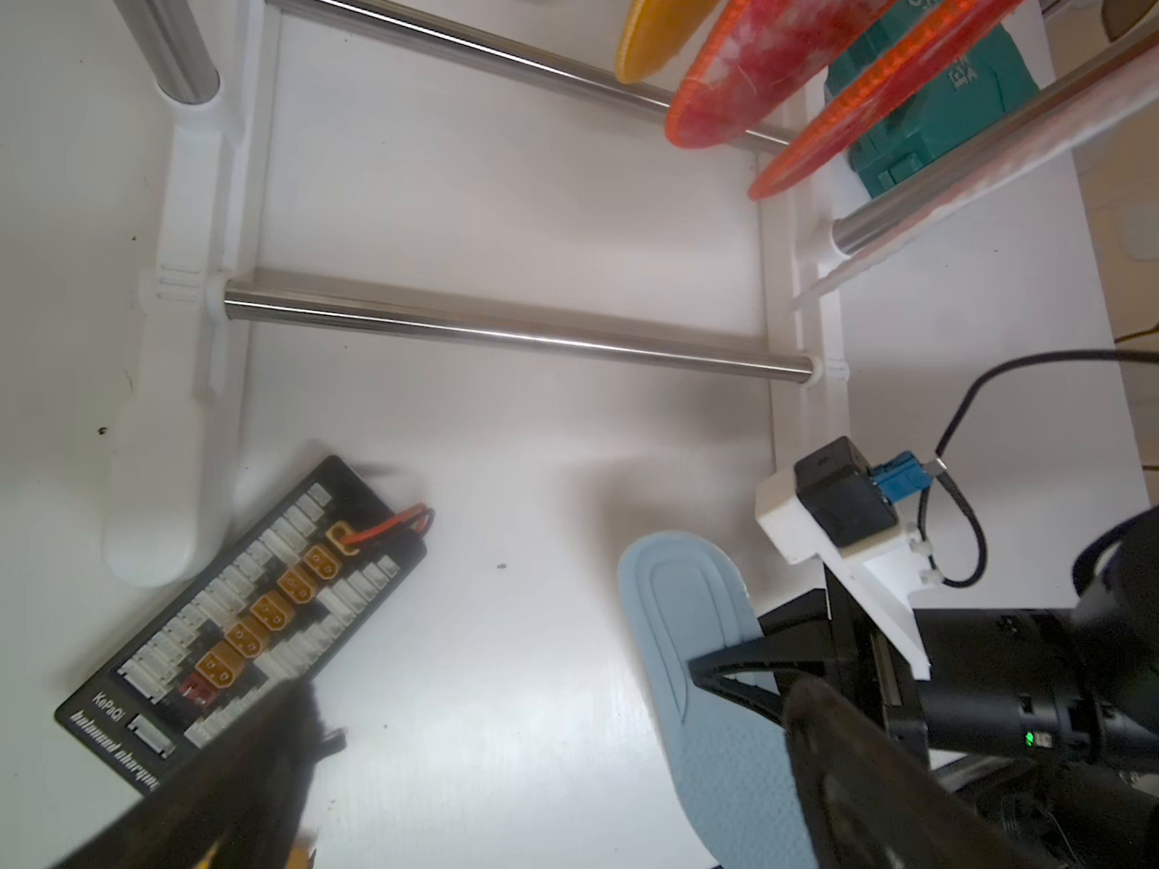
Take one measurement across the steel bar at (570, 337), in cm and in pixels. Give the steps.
Actual span ≈ 33.6 cm
Edge pixels: (224, 298), (813, 365)
Span in the image = sqrt((813 - 224)^2 + (365 - 298)^2) = 593 px
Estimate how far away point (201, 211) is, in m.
0.213
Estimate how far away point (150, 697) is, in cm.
20.6
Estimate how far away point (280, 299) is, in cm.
23.0
